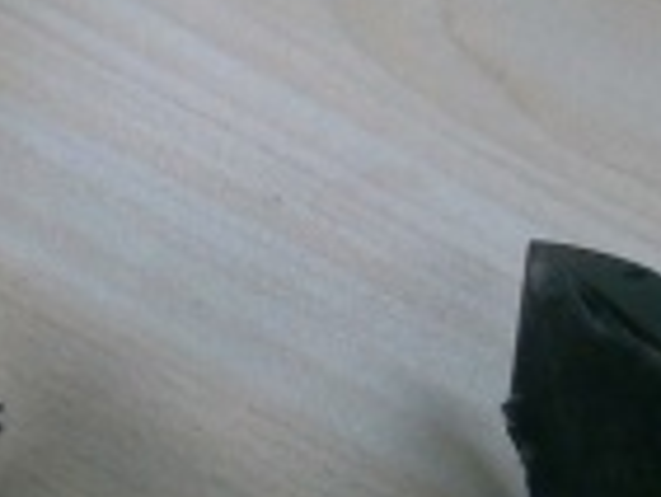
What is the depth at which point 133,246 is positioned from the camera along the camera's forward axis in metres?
0.121

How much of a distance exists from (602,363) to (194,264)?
0.176 ft

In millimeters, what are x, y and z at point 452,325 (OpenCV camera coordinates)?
(13, 9, 121)

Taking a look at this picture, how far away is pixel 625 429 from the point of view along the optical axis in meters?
0.081

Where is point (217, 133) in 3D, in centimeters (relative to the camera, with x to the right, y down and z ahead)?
(-1.5, -1.5, 13.0)

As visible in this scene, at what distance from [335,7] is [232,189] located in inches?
1.28

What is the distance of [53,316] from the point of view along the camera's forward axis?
0.116 metres

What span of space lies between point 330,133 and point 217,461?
0.148ft

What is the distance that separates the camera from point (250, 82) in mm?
134

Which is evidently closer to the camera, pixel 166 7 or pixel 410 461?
pixel 410 461

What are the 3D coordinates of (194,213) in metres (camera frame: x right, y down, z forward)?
(-0.017, -0.004, 0.124)

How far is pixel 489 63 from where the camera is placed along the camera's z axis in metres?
0.140

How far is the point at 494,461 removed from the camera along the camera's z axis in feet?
0.375

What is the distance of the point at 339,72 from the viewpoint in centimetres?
13.6

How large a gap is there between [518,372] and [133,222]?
47 millimetres

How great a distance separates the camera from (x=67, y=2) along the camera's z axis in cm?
13.6

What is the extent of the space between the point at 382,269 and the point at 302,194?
0.045 ft

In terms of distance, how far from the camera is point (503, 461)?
115 millimetres
